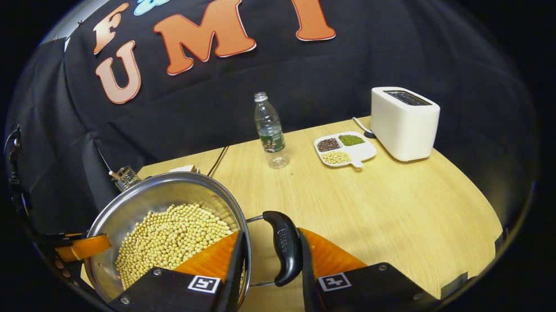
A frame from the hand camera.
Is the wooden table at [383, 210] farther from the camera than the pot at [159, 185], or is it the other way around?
the wooden table

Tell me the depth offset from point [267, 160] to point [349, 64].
7.8 centimetres

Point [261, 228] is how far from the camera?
31.5 centimetres

